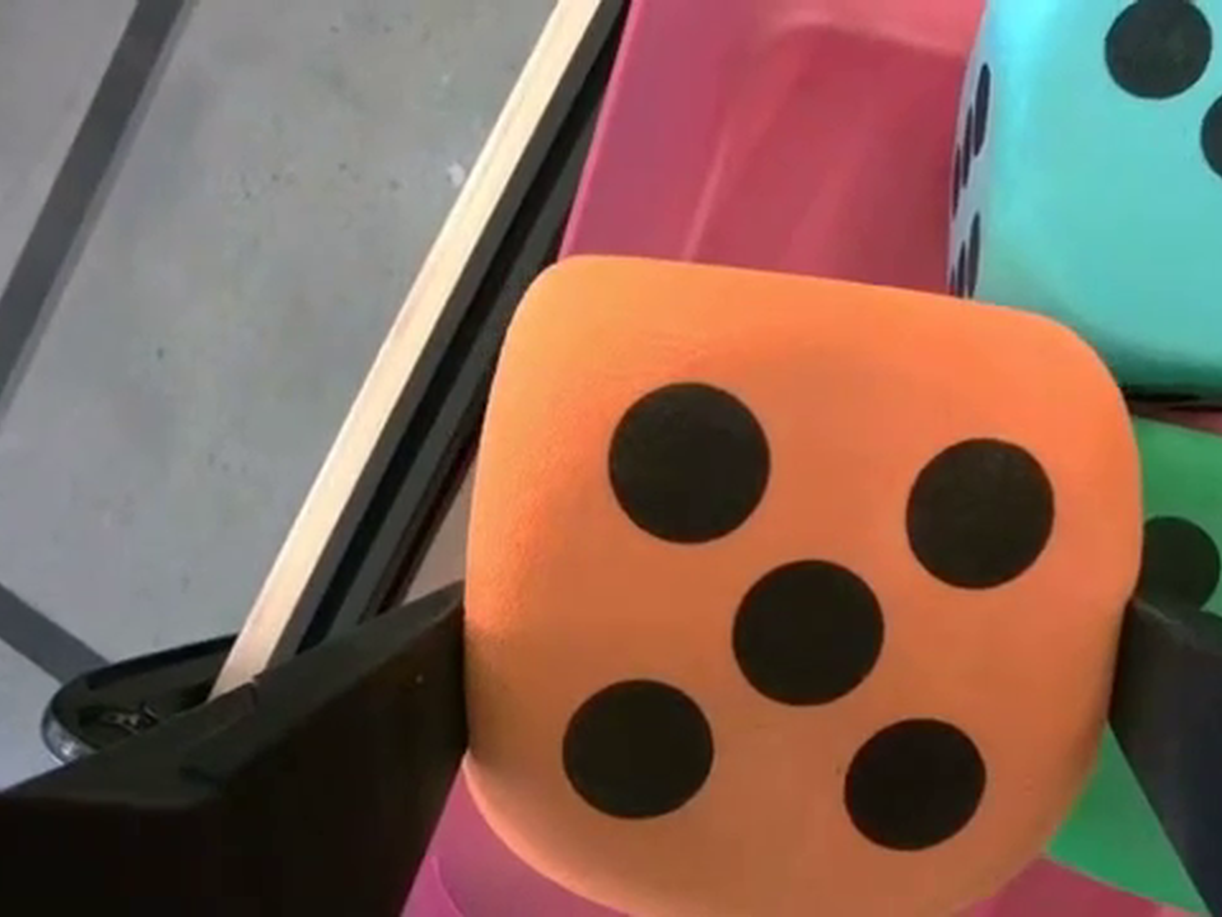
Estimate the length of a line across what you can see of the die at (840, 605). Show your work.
Actual span ≈ 7.7 cm
Edges: (465, 571), (1117, 631)
Apparent span = √((1117 − 465)² + (631 − 571)²) = 655 px
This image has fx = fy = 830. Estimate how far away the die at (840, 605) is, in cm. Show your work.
Depth = focal length × actual span ÷ apparent span = 830 × 7.7 ÷ 655 = 9.8 cm
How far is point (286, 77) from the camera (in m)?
1.177
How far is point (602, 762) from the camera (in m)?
0.095
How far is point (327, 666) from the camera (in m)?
0.078
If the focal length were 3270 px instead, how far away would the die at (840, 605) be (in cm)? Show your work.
Depth = focal length × actual span ÷ apparent span = 3270 × 7.7 ÷ 655 = 38.4 cm
